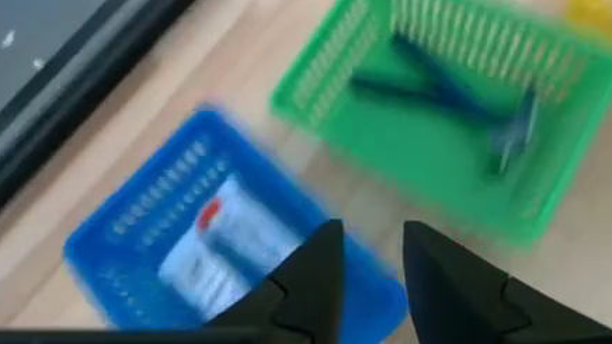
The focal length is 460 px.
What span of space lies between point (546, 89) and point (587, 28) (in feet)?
0.136

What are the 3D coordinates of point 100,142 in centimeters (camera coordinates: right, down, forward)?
(-14.6, -2.1, 33.2)

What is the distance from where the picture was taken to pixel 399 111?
0.934 ft

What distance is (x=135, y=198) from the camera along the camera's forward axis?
258 millimetres

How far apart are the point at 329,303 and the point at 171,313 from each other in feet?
0.688

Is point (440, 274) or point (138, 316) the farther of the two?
point (138, 316)

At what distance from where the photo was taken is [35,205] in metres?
0.329

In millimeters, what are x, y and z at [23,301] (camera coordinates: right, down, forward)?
(-186, 85, 310)

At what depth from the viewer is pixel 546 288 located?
0.239 metres

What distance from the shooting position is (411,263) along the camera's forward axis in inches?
3.69

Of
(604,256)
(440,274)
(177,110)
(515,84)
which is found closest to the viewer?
(440,274)

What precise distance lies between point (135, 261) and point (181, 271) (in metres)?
0.028

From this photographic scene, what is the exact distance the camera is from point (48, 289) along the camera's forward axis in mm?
308

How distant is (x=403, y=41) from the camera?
286 millimetres

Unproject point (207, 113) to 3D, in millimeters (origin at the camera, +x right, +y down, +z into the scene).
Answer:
(-54, -32, 251)

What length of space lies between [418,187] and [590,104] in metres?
0.096

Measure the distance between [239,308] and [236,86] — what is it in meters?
0.268

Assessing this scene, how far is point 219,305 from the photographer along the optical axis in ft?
0.865

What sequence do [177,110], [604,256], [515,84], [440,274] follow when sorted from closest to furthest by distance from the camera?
[440,274] < [604,256] < [515,84] < [177,110]

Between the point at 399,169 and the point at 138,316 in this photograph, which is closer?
the point at 138,316

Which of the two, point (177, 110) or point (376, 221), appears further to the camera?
point (177, 110)

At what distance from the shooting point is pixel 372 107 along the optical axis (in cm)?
28.9

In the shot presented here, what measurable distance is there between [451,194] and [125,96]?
0.239 metres
